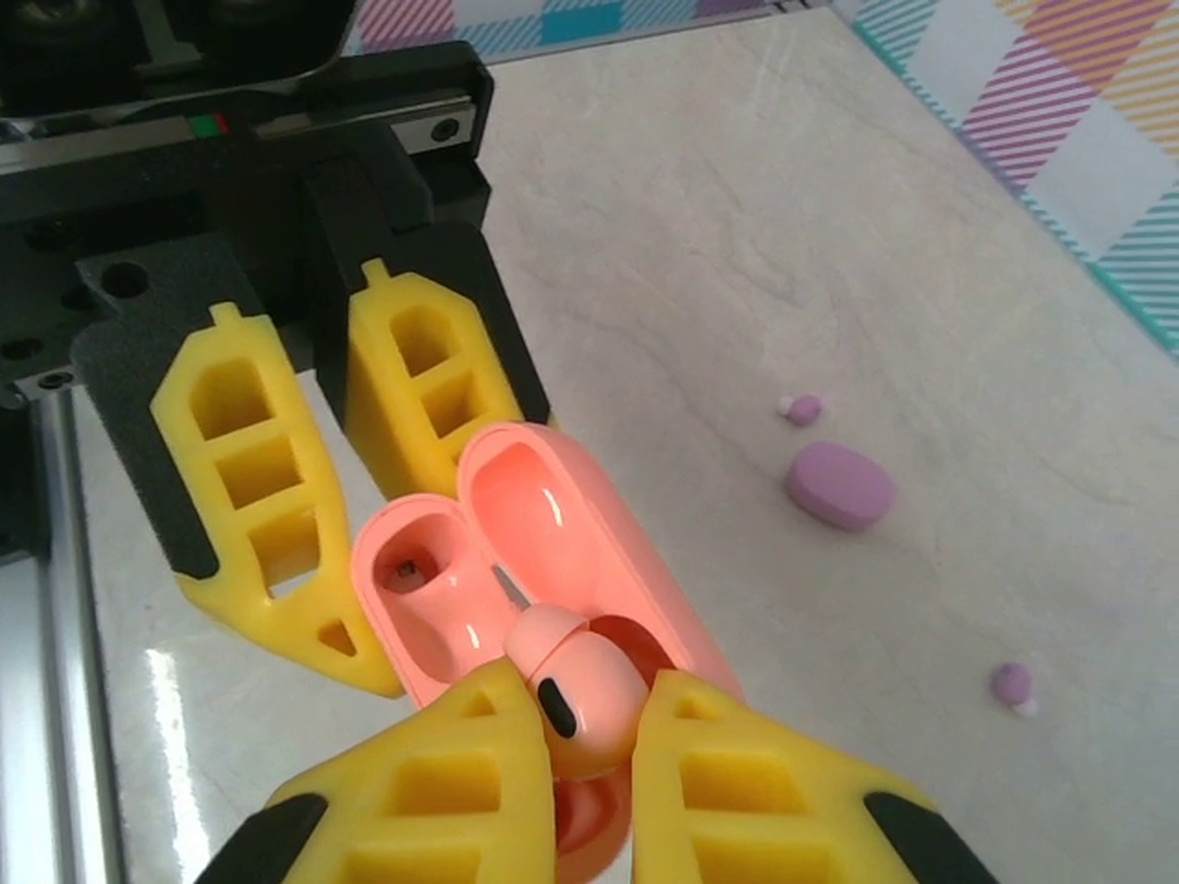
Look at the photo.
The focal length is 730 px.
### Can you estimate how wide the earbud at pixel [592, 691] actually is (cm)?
1.2

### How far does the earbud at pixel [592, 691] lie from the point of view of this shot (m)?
0.081

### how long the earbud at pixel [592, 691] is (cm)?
2.0

